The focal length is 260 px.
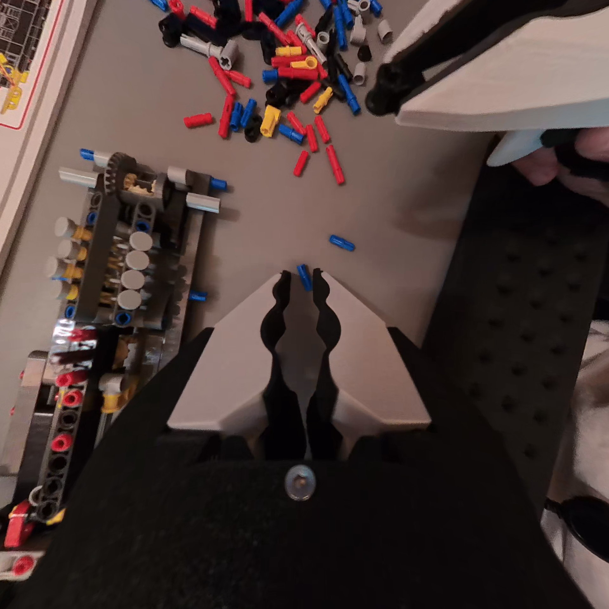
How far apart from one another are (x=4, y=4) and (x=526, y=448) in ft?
1.23

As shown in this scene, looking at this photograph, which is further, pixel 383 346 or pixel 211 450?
pixel 383 346

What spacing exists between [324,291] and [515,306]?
0.408ft

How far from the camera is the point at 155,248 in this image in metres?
0.13

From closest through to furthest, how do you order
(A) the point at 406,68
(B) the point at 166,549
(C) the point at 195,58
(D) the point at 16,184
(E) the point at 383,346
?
(B) the point at 166,549 < (A) the point at 406,68 < (E) the point at 383,346 < (D) the point at 16,184 < (C) the point at 195,58

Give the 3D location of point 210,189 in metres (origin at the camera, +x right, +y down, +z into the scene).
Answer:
(-0.053, -0.064, 0.143)

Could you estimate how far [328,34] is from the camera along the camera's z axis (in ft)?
0.51

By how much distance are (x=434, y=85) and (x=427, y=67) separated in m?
0.01

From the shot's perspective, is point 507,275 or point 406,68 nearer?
point 406,68

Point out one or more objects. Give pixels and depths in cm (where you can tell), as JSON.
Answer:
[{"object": "grey table", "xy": [296, 204], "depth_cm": 15.6}, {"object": "half-built chassis", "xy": [121, 263]}, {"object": "small blue pin", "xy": [304, 277], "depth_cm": 15.0}]

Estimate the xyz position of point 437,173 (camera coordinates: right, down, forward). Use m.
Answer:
(0.090, -0.089, 0.174)

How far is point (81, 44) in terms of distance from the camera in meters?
0.14

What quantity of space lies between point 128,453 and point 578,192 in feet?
0.85

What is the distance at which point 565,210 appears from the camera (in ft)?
0.55

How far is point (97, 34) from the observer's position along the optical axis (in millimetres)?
141

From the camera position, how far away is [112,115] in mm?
140

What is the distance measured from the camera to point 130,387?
11.9 cm

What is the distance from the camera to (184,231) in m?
0.14
